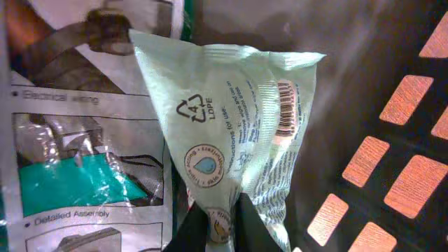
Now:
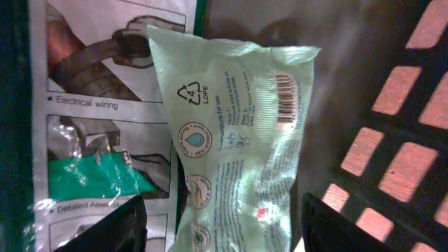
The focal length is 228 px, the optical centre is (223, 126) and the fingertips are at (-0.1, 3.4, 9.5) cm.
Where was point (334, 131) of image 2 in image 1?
[335, 139]
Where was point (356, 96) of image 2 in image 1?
[362, 104]
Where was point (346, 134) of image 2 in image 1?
[348, 142]
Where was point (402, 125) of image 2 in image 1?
[412, 137]
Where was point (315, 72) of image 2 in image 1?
[318, 76]
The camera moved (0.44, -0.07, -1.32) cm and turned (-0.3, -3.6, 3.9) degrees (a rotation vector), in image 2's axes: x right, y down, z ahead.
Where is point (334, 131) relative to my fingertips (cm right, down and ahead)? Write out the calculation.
Match in image 1: (335, 139)
Lens distortion: small
Without the rotation = (335, 139) rotated by (0.3, 3.6, -3.9) degrees = (354, 130)
Parallax in x = 354 - 334 = 20 px
Pixels from centre = 354 - 223 = 131 px
Depth = (focal length · move right - pixels from centre · move ahead) / parallax = (228 · 0.44 - 131 · (-1.32)) / 20 = (100.32 - (-172.92)) / 20 = 273.24 / 20 = 13.7 cm
Right of the camera = (x - centre x) · depth / focal length = (334 - 223) · 13.7 / 228 = 6.7 cm
Down from the camera = (y - centre y) · depth / focal length = (131 - 126) · 13.7 / 228 = 0.3 cm
Offset = (right, down, depth) - fingertips = (6.7, 0.3, 13.7) - (-0.1, 3.4, 9.5) = (6.8, -3.1, 4.2) cm
Between the fingers? no
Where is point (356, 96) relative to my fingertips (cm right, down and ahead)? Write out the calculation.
Match in image 1: (362, 104)
Lens distortion: small
Without the rotation = (362, 104) rotated by (0.3, 3.6, -3.9) degrees = (381, 92)
Parallax in x = 381 - 356 = 25 px
Pixels from centre = 381 - 223 = 158 px
Depth = (focal length · move right - pixels from centre · move ahead) / parallax = (228 · 0.44 - 158 · (-1.32)) / 25 = (100.32 - (-208.56)) / 25 = 308.88 / 25 = 12.4 cm
Right of the camera = (x - centre x) · depth / focal length = (356 - 223) · 12.4 / 228 = 7.2 cm
Down from the camera = (y - centre y) · depth / focal length = (96 - 126) · 12.4 / 228 = -1.6 cm
Offset = (right, down, depth) - fingertips = (7.2, -1.6, 12.4) - (-0.1, 3.4, 9.5) = (7.3, -5.0, 2.9) cm
Between the fingers? no
